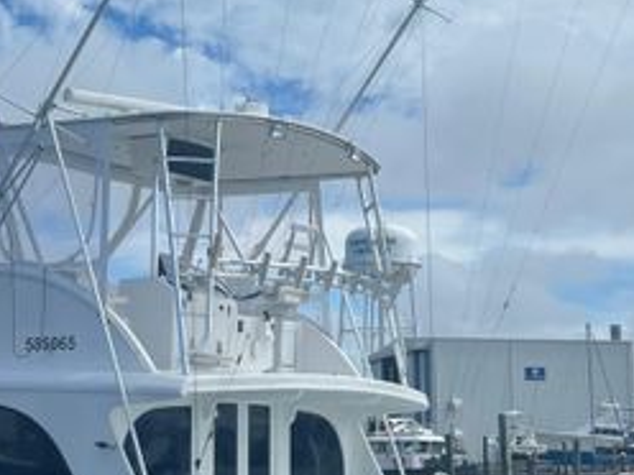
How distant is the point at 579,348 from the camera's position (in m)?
73.1

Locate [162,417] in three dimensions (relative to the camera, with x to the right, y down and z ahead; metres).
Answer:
(-1.02, 1.19, 9.63)

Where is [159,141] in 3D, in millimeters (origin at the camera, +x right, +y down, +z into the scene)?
(-1067, -650, 9928)

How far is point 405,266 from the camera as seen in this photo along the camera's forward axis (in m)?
11.4

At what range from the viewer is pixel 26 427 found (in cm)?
975

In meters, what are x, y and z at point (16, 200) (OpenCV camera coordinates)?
(-2.14, -0.26, 10.36)

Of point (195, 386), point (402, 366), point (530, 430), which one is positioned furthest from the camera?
point (530, 430)

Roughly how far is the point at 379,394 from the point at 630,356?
64.8 metres

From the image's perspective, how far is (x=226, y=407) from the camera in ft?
33.2

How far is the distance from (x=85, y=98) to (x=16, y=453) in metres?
2.51

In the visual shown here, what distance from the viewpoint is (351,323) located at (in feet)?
37.5

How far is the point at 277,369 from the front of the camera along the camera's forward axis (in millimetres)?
10872

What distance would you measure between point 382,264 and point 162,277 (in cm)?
189

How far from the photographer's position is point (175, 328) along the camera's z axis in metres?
9.94

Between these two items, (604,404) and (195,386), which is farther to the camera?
(604,404)

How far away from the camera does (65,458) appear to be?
31.3 ft

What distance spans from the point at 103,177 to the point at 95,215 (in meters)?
0.28

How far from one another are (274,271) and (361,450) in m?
1.68

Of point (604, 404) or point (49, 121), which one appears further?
point (604, 404)

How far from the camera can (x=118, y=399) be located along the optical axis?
9.36 metres

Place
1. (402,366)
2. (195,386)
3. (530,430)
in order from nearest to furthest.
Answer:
(195,386)
(402,366)
(530,430)

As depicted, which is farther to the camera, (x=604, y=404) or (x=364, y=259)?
(x=604, y=404)

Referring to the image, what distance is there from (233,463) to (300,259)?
5.99 ft
